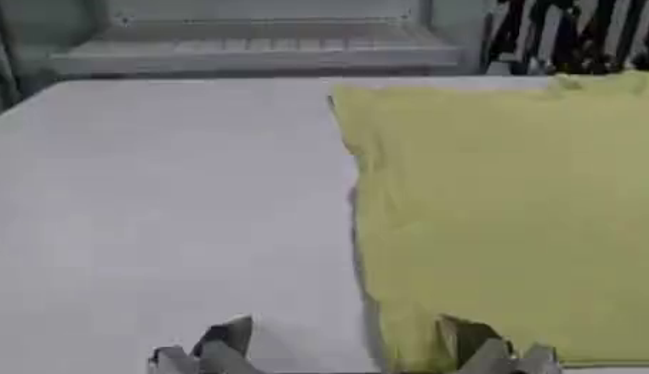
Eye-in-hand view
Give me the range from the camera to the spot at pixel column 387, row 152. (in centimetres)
40.4 centimetres
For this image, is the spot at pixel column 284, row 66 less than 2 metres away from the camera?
yes
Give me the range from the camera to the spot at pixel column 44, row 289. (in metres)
0.252 metres
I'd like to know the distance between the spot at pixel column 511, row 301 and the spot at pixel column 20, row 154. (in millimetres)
410 millimetres
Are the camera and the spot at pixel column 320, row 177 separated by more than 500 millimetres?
no
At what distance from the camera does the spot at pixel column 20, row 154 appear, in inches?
16.2 inches
